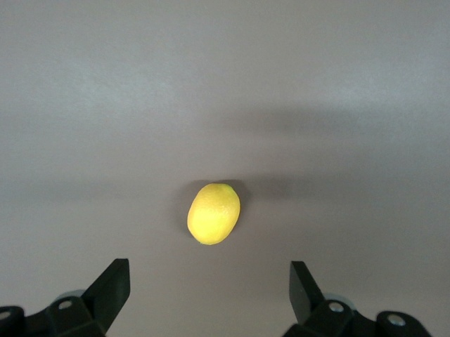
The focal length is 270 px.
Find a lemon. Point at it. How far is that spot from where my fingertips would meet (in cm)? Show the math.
Where the fingertips would meet: at (210, 274), depth ≈ 16.4 cm
Lemon: at (213, 215), depth ≈ 32.8 cm
Forward = object depth − fingertip depth = 32.8 − 16.4 = 16.4 cm
Right of the fingertips ≈ -0.6 cm
Down from the fingertips ≈ -0.9 cm
Straight-line distance = √(forward² + right² + down²) = √(16.4² + (-0.6)² + (-0.9)²) = 16.4 cm
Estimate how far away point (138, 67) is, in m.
0.34
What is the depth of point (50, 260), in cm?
39.7
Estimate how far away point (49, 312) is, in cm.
10.1
